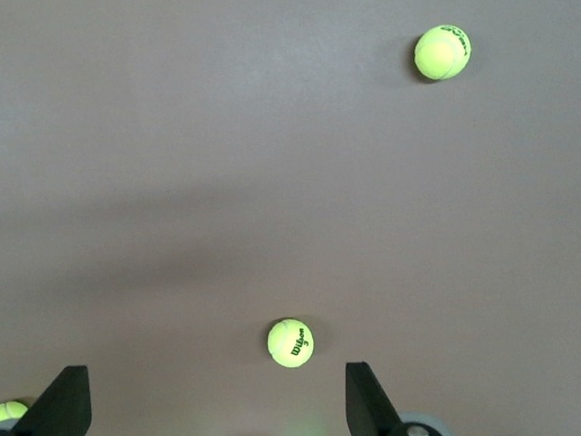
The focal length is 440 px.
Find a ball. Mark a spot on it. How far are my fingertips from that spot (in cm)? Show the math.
Where the fingertips would meet: at (218, 370), depth ≈ 16.4 cm
Ball: at (443, 51), depth ≈ 54.0 cm
Forward = object depth - fingertip depth = 54.0 - 16.4 = 37.6 cm
Right of the fingertips ≈ 25.6 cm
Down from the fingertips ≈ -26.0 cm
Straight-line distance = sqrt(forward^2 + right^2 + down^2) = sqrt(37.6^2 + 25.6^2 + (-26.0)^2) = 52.4 cm
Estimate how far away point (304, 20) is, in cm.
58.3
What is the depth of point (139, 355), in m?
0.69
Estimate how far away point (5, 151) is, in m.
0.62
